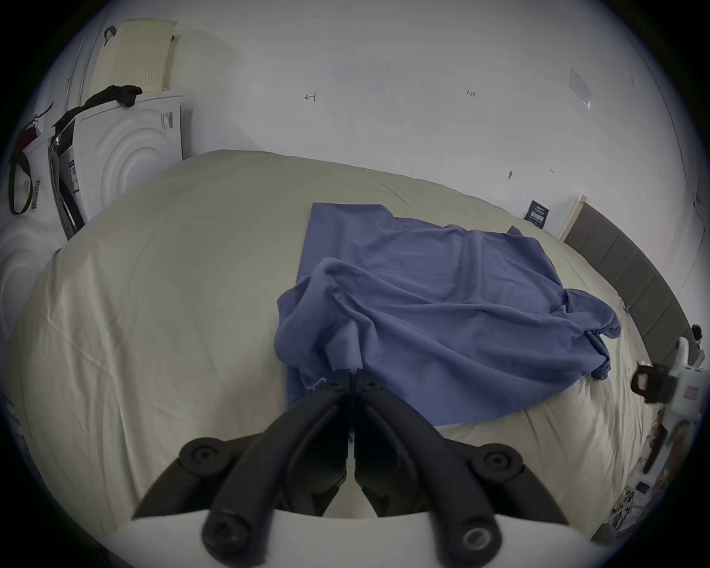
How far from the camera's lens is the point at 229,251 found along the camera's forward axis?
0.223 m

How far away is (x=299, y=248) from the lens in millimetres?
250

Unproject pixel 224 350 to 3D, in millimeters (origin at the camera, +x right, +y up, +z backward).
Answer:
(-103, -52, -140)

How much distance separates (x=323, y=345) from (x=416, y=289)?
0.126 m

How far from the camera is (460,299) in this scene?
0.222m

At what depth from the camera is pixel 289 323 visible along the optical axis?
0.451 feet

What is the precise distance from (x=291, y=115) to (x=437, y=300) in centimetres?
91.5

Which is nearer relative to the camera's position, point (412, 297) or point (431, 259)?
point (412, 297)

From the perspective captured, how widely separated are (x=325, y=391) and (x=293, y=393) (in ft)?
0.187

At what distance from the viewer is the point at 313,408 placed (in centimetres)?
7.1

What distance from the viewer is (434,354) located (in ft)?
0.497

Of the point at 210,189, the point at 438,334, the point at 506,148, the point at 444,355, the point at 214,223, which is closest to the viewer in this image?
the point at 444,355

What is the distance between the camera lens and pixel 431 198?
555mm

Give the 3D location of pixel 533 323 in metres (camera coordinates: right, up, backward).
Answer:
(0.202, -0.044, -0.181)

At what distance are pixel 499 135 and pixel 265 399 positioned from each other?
3.809 ft

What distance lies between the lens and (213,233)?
0.795 ft

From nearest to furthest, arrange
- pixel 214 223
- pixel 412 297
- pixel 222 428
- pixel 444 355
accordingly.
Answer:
pixel 222 428, pixel 444 355, pixel 412 297, pixel 214 223

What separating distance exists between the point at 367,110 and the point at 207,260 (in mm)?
831

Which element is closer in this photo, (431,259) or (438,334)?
(438,334)

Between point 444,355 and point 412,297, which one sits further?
point 412,297

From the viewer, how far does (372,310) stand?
0.556 feet

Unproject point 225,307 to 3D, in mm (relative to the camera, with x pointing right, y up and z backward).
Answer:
(-119, -21, -168)

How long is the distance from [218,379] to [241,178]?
0.475 metres
